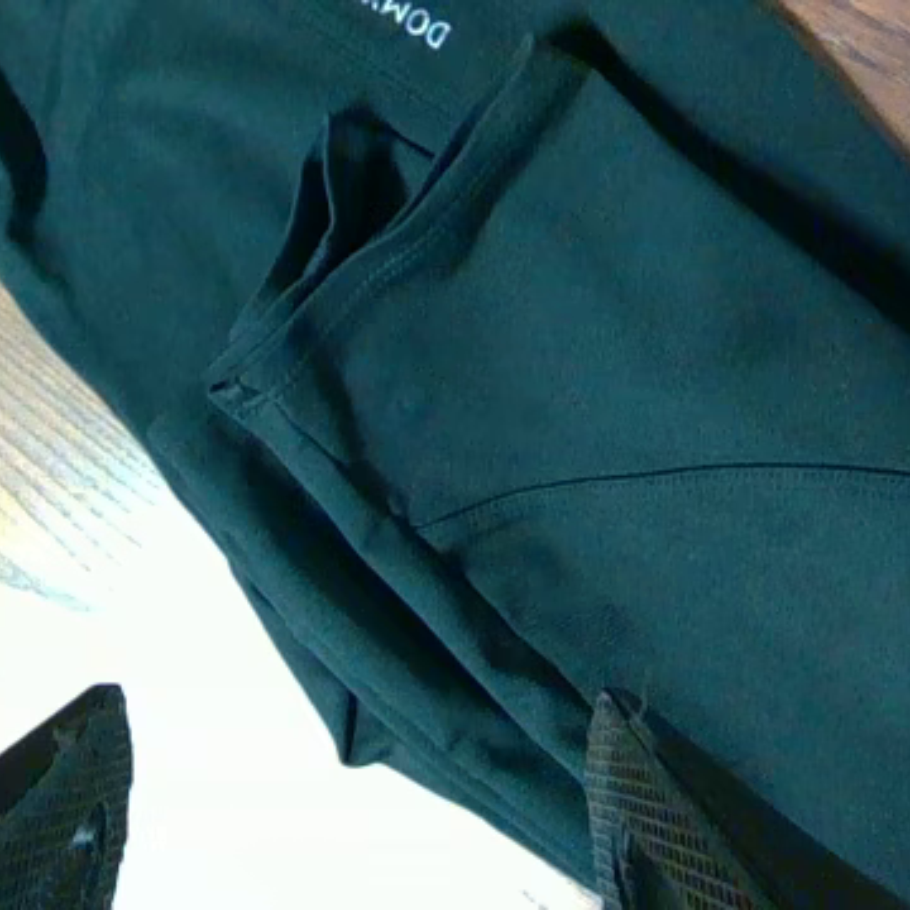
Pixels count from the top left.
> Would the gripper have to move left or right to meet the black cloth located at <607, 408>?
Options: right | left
right
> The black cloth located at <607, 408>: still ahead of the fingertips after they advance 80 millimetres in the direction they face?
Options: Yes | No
Yes
